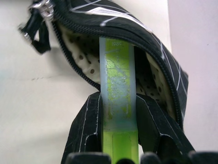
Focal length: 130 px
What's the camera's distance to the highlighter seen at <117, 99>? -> 89 millimetres.
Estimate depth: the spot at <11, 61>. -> 129 millimetres.
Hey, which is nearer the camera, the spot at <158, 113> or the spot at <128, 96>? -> The spot at <158, 113>.
